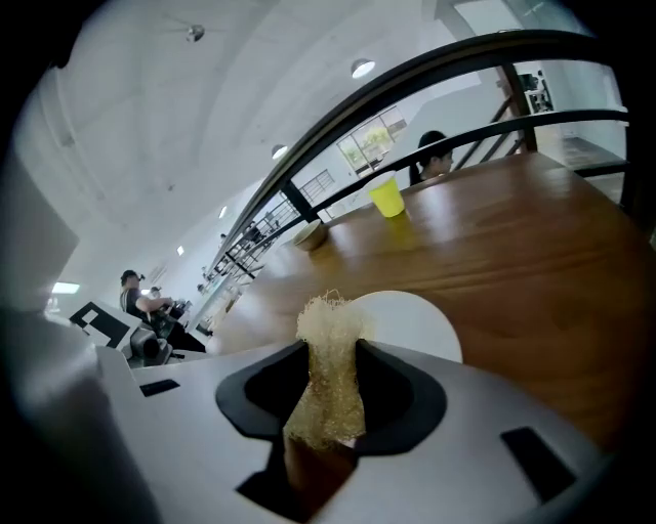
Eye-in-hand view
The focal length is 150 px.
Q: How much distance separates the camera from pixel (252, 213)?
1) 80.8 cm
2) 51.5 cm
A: 1)
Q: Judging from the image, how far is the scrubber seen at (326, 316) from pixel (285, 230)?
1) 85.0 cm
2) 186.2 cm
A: 1)
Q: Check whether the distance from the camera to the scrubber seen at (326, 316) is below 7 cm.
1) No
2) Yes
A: 1)
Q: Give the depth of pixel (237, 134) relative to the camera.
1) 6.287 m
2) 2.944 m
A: 2)
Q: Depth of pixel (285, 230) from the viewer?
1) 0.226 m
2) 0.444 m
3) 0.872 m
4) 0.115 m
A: 3)
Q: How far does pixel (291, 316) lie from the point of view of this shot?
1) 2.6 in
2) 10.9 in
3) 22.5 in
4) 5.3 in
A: 2)
